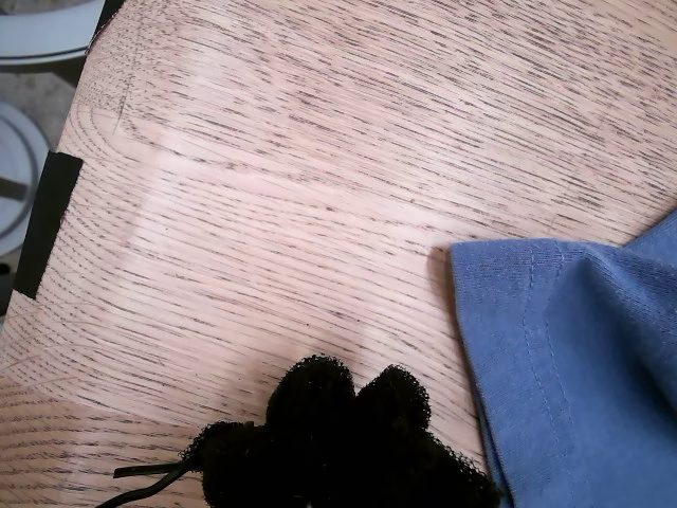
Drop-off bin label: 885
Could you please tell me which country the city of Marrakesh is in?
Morocco
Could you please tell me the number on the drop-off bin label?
The number on the drop-off bin label is 885.
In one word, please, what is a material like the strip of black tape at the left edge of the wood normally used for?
Sticking
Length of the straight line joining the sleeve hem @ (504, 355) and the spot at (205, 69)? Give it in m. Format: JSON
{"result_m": 0.127}
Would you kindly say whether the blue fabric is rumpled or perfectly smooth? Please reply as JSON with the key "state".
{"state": "rumpled"}
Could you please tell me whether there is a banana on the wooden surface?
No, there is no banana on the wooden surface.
